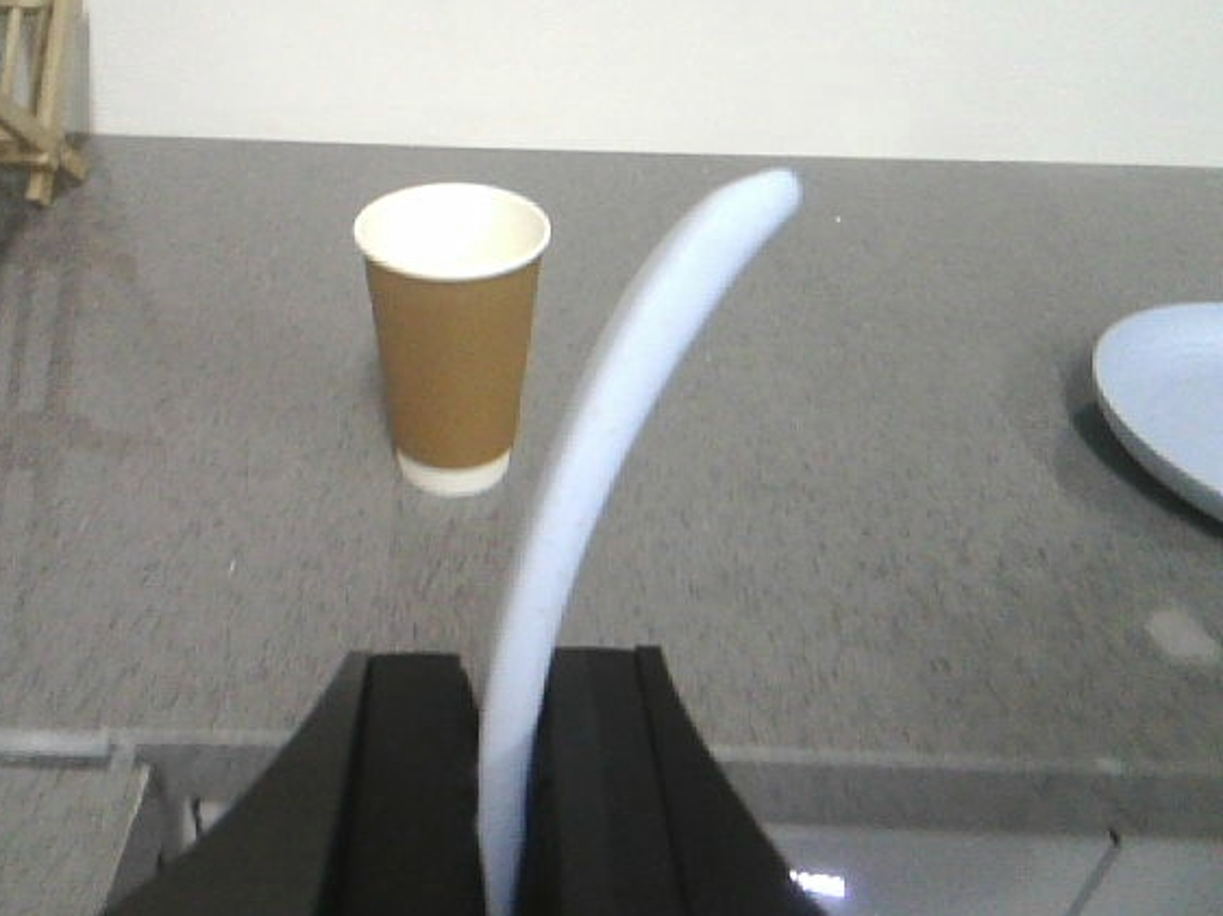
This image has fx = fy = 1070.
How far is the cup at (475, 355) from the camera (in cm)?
52.4
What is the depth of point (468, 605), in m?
0.478
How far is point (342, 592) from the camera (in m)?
0.483
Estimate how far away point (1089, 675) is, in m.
0.459
